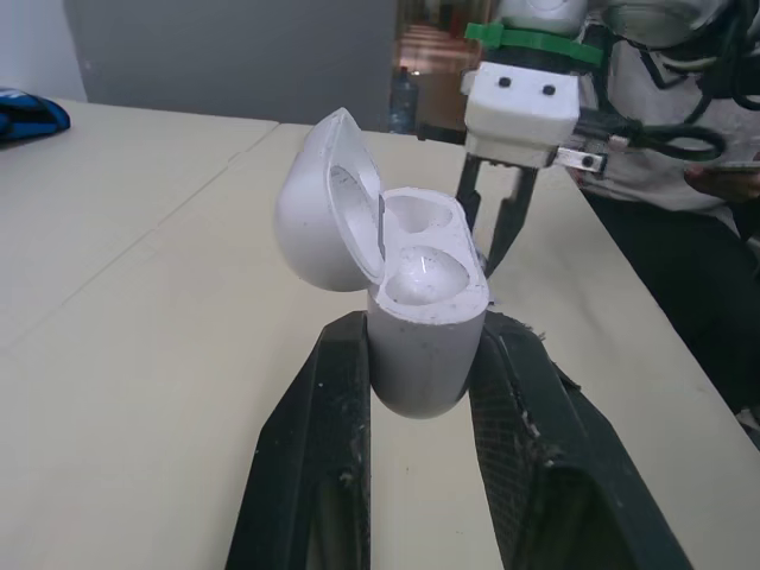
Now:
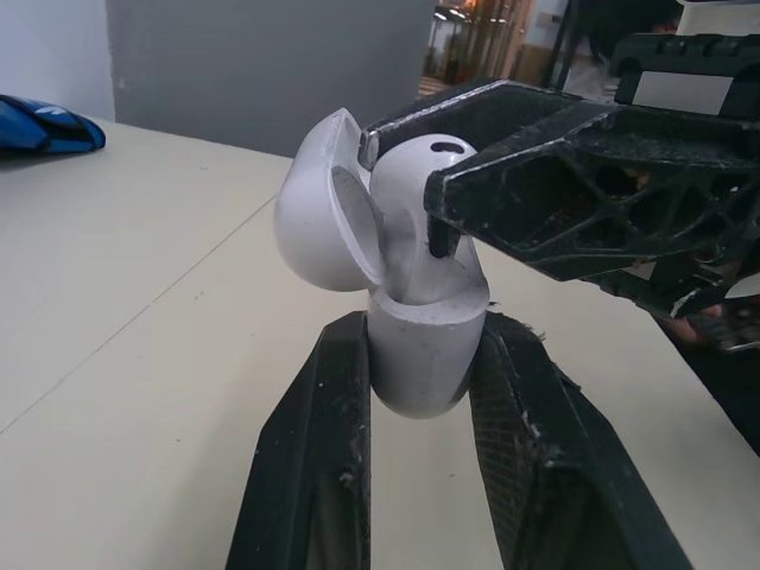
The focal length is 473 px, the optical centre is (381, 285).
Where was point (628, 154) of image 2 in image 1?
moved
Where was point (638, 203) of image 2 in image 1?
moved
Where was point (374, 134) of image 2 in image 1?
moved
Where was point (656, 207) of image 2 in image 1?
moved
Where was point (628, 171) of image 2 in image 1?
moved
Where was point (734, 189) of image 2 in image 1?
moved
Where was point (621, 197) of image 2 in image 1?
moved
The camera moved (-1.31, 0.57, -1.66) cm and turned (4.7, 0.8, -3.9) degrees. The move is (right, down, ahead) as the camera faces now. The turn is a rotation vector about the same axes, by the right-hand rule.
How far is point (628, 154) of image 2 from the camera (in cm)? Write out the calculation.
In image 1: it moved, so can't triangulate
Depth by eye ≈ 6.7 cm
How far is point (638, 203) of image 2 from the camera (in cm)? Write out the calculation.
In image 1: it moved, so can't triangulate
Depth by eye ≈ 7.2 cm
